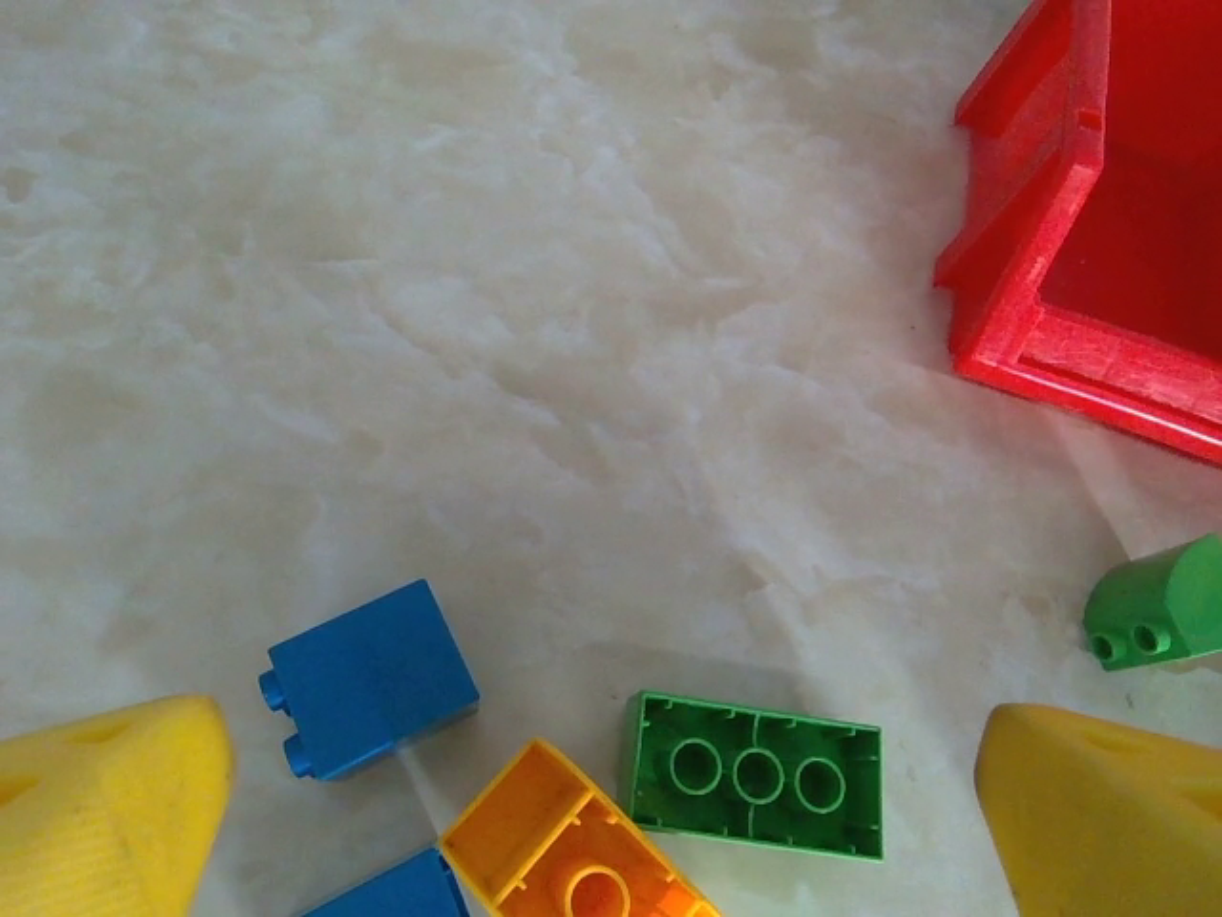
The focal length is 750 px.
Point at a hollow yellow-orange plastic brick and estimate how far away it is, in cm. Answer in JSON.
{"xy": [545, 845], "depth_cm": 15.2}
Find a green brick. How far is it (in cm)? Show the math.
Pixel: (728, 772)
Opposite edges: (622, 757), (879, 793)
Size in pixels = √((879 − 622)² + (793 − 757)²) = 260 px
Actual size ≈ 6.5 cm
Depth = focal length × actual size / size in pixels = 750 × 6.5 / 260 = 18.8 cm
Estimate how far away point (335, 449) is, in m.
0.222
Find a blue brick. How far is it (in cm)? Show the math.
Pixel: (371, 679)
Opposite edges: (292, 718), (454, 644)
Size in pixels = √((454 − 292)² + (718 − 644)²) = 178 px
Actual size ≈ 3.8 cm
Depth = focal length × actual size / size in pixels = 750 × 3.8 / 178 = 16.0 cm
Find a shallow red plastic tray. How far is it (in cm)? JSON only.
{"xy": [1079, 268], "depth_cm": 29.7}
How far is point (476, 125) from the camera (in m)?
0.281
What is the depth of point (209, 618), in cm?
19.9
